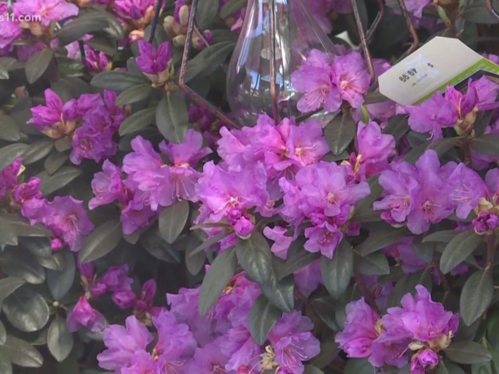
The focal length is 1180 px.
Need depth of the price tag from the camera. Measure in centimetres.
Answer: 80.6
camera to the flower cluster located at (399, 332) distance pls
Measure in centimetres.
Answer: 74.8
Need the flower cluster located at (399, 332)'s length. Measure in centimetres.
Answer: 7.9
